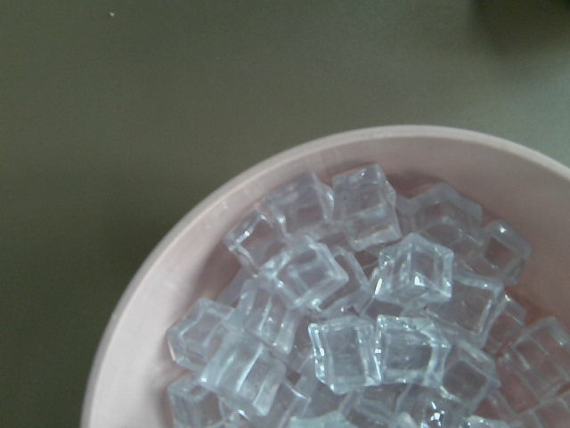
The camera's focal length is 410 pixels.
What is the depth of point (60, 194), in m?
0.211
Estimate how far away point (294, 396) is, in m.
0.171
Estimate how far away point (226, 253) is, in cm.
16.6
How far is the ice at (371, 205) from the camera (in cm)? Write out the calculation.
Physical span ≈ 2.4 cm
Edges: (334, 216), (394, 199)
Span in the image = √((394 − 334)² + (216 − 199)²) = 62 px
Distance from the camera = focal length × physical span ÷ span in the image = 410 × 2.4 ÷ 62 = 15.9 cm
